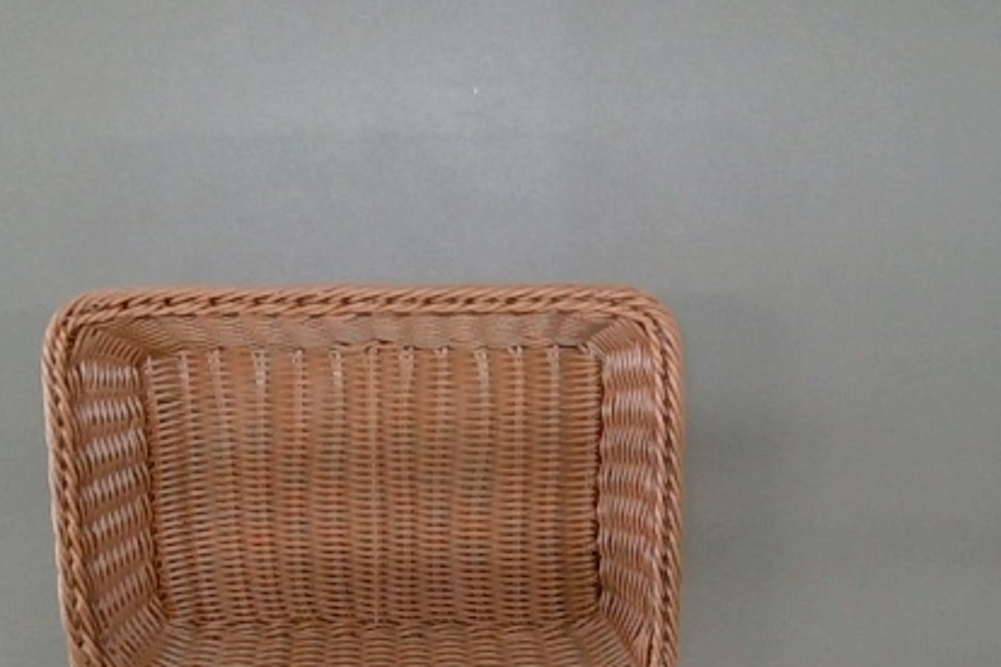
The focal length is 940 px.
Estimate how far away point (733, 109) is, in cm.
52.8
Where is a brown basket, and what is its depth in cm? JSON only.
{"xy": [368, 503], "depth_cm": 56.6}
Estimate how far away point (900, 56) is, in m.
0.523
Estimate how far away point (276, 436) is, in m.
0.560
